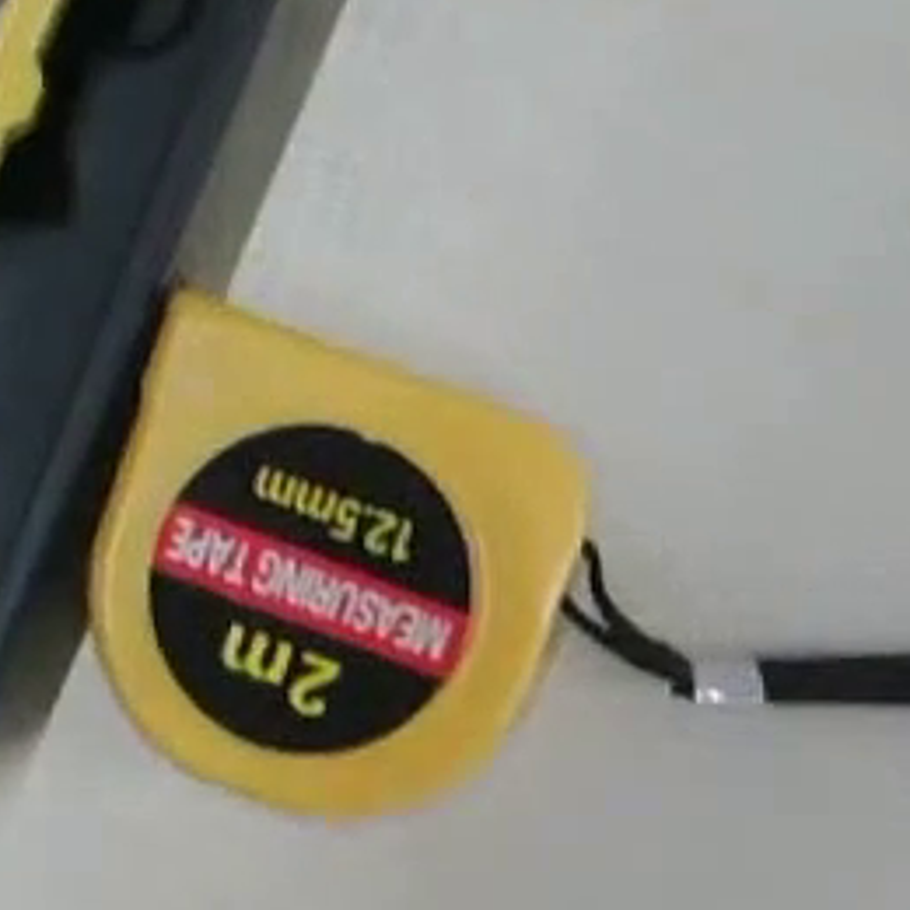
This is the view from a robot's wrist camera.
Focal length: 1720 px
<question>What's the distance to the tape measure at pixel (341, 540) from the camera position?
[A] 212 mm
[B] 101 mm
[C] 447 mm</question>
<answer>[A]</answer>
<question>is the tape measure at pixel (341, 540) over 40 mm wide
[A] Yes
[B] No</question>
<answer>[A]</answer>
